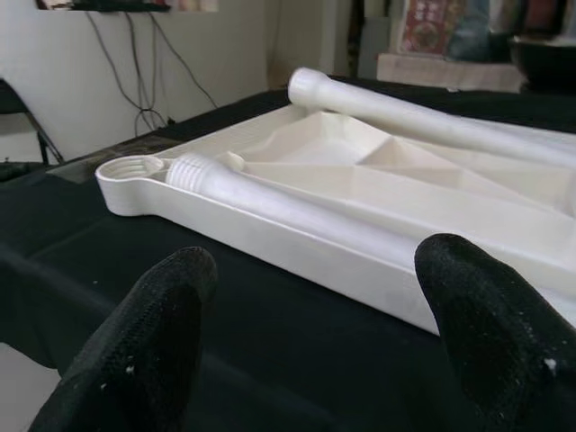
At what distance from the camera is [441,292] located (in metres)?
0.087

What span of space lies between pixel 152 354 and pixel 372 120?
1.352 feet

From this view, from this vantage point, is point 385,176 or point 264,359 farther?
point 385,176

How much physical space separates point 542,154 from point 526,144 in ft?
0.057

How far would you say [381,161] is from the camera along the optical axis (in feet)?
1.146

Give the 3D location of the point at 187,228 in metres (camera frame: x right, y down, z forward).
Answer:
(-0.078, 0.010, 0.293)

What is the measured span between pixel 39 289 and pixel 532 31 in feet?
4.629

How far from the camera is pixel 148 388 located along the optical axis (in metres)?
0.063

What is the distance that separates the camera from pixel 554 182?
12.12 inches

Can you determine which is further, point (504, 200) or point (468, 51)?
point (468, 51)

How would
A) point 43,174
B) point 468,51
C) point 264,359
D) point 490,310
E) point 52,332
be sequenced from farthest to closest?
point 468,51, point 43,174, point 52,332, point 264,359, point 490,310

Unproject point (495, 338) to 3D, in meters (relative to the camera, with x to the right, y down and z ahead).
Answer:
(0.038, 0.022, 0.067)

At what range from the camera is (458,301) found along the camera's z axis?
0.260ft

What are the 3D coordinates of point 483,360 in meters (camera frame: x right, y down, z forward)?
(0.038, 0.028, 0.071)

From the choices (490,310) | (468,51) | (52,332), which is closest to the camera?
(490,310)

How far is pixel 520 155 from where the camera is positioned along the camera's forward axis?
1.167 ft

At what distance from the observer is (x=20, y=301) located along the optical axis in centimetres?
28.3

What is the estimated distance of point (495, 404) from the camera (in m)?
0.068

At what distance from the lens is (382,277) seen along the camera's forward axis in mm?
197

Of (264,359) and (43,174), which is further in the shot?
(43,174)

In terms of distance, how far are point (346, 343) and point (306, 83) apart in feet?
1.142

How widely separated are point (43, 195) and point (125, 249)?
0.140m

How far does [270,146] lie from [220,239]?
159 mm
